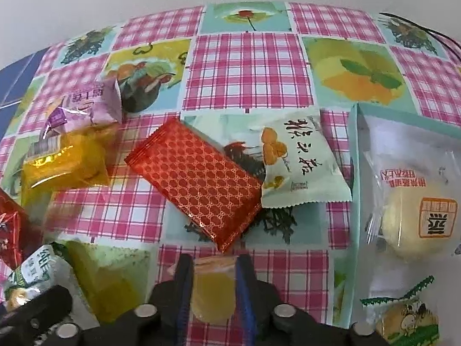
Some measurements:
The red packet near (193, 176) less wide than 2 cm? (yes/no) no
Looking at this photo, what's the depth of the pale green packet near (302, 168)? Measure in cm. 17.0
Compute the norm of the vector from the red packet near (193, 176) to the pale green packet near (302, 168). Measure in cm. 7.9
